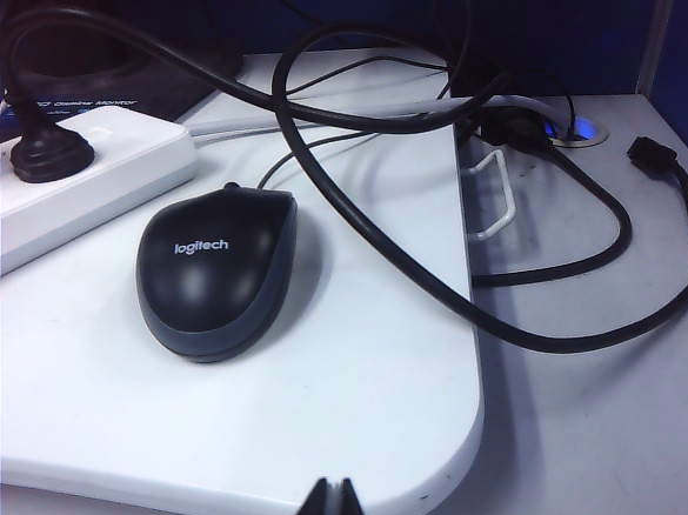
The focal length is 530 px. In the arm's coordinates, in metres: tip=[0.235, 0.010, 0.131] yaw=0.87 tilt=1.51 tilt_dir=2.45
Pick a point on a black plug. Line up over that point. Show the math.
Black plug: at (51, 152)
Where the gripper would land: below the image
Gap right in the image ≈ -0.161 m
Gap up in the image ≈ 0.195 m
Image right, in the arm's axes = (cos(yaw), sin(yaw)) = (cos(0.87), sin(0.87)) = (0.645, 0.764)
Image up, in the arm's axes = (-sin(yaw), cos(yaw)) = (-0.764, 0.645)
Move = gap right × image right + gap up × image up = -0.161 × (0.645, 0.764) + 0.195 × (-0.764, 0.645) = (-0.253, 0.003) m
Target = tip + move = (0.235, 0.010) + (-0.253, 0.003) = (-0.018, 0.013) m
Distance to move = √((-0.253)² + 0.003²) = 0.253 m
Lined up before moving (within 0.02 m)? 0.253 ≥ 0.02, so no
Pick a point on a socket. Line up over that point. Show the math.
Socket: at (95, 189)
Where the gripper would land: below the image
Gap right in the image ≈ -0.147 m
Gap up in the image ≈ 0.196 m
Image right, in the arm's axes = (cos(yaw), sin(yaw)) = (cos(0.87), sin(0.87)) = (0.645, 0.764)
Image up, in the arm's axes = (-sin(yaw), cos(yaw)) = (-0.764, 0.645)
Move = gap right × image right + gap up × image up = -0.147 × (0.645, 0.764) + 0.196 × (-0.764, 0.645) = (-0.245, 0.014) m
Target = tip + move = (0.235, 0.010) + (-0.245, 0.014) = (-0.010, 0.024) m
Distance to move = √((-0.245)² + 0.014²) = 0.245 m
Lined up before moving (within 0.02 m)? 0.245 ≥ 0.02, so no
